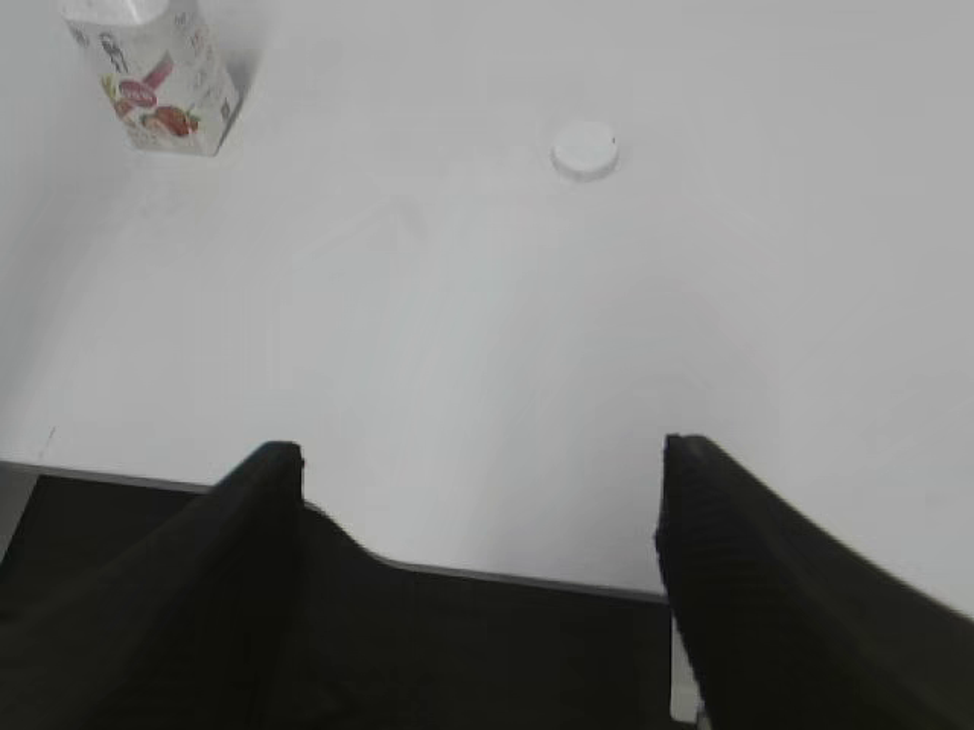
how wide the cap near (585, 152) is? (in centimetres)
4.0 cm
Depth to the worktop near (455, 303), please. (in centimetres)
40.5 cm
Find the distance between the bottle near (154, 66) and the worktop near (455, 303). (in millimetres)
208 mm
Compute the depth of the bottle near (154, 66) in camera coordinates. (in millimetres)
409 mm
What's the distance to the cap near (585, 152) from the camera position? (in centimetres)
44.5 cm
